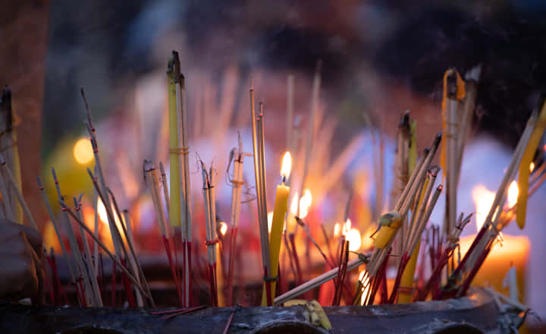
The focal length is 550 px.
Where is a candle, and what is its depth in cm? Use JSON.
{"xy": [278, 225], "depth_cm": 54.0}
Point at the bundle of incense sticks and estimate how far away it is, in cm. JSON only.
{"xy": [180, 169], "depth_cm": 54.5}
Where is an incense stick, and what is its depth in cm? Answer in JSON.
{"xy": [318, 280], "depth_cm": 52.9}
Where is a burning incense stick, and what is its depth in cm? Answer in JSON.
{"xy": [260, 189], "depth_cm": 53.6}
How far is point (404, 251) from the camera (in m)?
0.576
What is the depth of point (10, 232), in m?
0.511
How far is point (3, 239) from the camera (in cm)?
50.2
